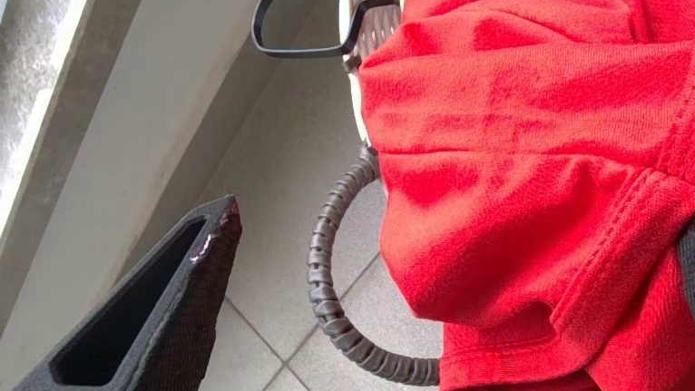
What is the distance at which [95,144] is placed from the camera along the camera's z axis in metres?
0.61

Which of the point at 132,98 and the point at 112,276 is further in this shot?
the point at 112,276

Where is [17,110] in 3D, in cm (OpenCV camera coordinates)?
(-28.6, -7.3, 55.5)

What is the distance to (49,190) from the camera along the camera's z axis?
61.0 cm

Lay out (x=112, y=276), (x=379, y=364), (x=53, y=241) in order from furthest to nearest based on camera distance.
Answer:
1. (x=112, y=276)
2. (x=53, y=241)
3. (x=379, y=364)

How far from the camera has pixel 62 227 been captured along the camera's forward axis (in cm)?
67.5

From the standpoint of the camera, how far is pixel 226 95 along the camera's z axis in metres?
0.71

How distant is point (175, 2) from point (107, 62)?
78mm

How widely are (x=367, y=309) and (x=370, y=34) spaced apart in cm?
49.4

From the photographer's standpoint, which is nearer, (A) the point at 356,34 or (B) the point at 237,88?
(A) the point at 356,34

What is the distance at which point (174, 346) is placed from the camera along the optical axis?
9.2 centimetres

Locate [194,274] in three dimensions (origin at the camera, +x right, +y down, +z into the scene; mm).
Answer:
(-26, 14, 103)

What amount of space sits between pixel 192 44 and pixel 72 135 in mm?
140

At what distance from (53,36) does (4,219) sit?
0.670 ft

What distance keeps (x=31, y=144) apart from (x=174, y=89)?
0.473 feet

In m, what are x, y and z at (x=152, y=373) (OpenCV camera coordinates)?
(-0.027, 0.025, 0.084)

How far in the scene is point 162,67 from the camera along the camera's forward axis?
597mm

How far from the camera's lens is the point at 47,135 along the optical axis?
550mm

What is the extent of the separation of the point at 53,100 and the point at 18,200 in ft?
0.40

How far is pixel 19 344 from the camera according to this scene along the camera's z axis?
807 millimetres

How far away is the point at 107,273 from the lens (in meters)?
0.84

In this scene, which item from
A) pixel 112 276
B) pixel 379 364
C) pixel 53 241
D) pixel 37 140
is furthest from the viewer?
pixel 112 276

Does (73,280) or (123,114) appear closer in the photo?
(123,114)
